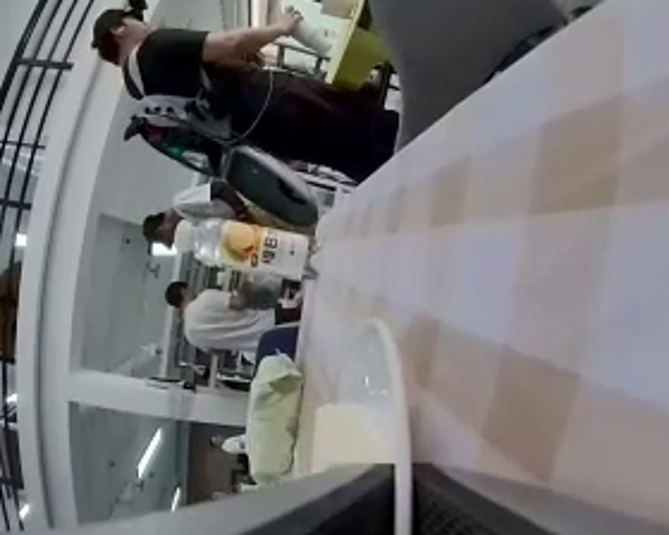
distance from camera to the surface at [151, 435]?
157.3 inches

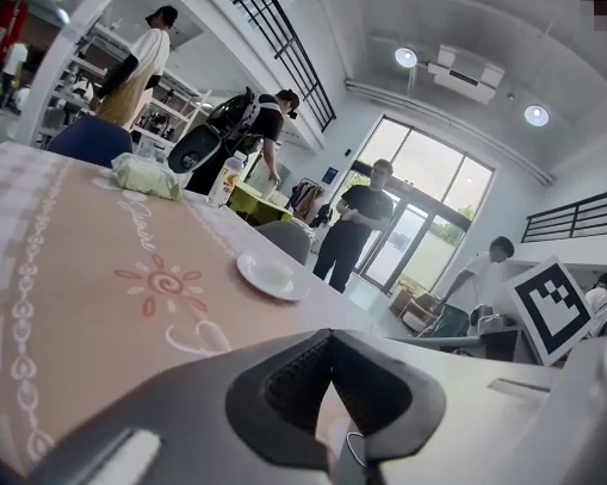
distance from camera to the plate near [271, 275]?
14.2 inches

